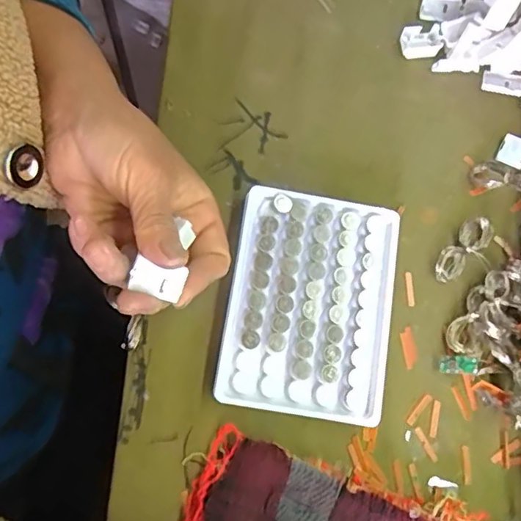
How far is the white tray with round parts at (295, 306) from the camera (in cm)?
32.4
